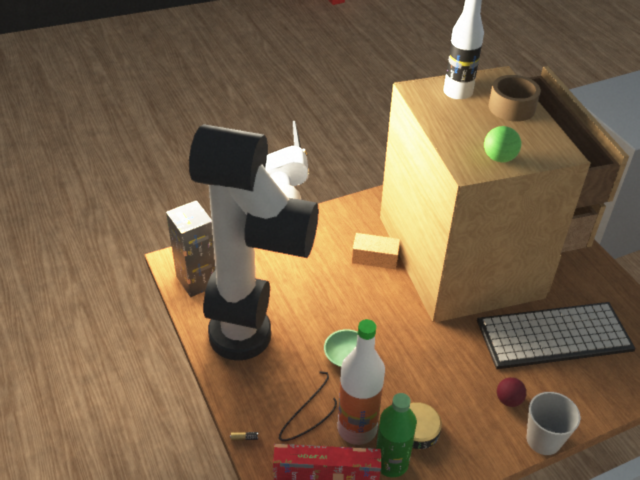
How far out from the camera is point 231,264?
1.46m

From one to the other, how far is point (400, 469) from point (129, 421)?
4.528 feet

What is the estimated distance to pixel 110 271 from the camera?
119.20 inches

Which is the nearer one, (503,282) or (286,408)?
(286,408)

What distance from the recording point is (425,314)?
1.71 metres

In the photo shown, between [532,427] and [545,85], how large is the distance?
745 millimetres

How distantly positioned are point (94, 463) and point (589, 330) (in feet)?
5.14

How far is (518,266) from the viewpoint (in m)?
1.64

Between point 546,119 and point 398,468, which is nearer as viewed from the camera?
point 398,468

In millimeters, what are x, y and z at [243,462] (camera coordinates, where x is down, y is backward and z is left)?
(407, -1449, 140)

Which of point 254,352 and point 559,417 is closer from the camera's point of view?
point 559,417

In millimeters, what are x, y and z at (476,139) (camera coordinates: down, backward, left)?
(-194, -1531, -302)

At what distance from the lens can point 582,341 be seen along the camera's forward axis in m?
1.65

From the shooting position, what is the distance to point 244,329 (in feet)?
5.21

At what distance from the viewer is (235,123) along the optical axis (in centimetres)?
372.3

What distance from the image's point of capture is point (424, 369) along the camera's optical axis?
5.274 ft

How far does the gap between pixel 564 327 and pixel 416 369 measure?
0.34 m

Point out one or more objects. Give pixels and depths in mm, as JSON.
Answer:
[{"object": "bottle", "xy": [396, 436], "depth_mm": 1339}]
